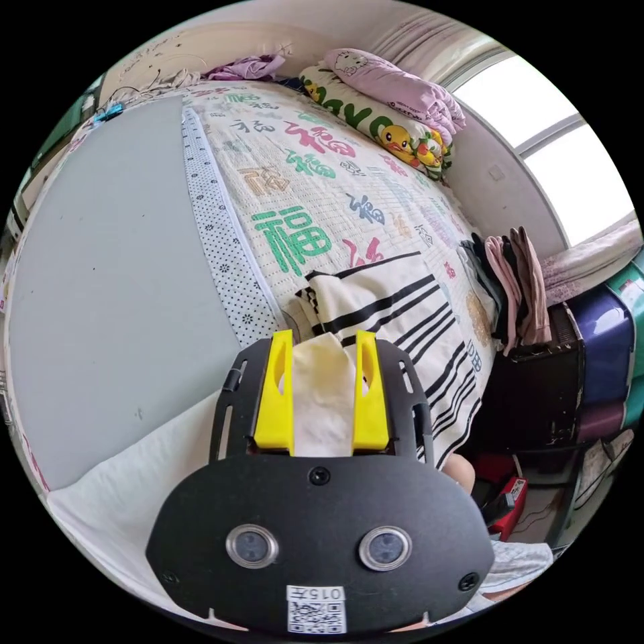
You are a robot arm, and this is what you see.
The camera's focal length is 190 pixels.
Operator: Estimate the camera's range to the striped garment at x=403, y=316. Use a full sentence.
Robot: The distance between the lens and the striped garment at x=403, y=316 is 0.263 m.
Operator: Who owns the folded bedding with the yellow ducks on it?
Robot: Can't tell from the photo.
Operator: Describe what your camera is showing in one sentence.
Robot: A black gripper with yellow fingers holds pale fabric beside a striped cloth on a bed, with folded bedding and a bright window further back.
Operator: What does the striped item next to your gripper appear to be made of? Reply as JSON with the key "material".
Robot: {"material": "fabric"}
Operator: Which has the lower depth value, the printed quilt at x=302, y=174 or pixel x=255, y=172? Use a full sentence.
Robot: Comparing the printed quilt at x=302, y=174 and pixel x=255, y=172, the smaller distance from the camera belongs to pixel x=255, y=172.
